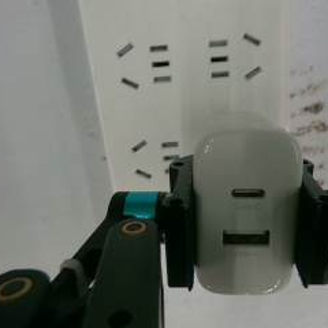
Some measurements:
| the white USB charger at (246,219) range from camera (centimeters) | 9 |
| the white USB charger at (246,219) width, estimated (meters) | 0.03 |
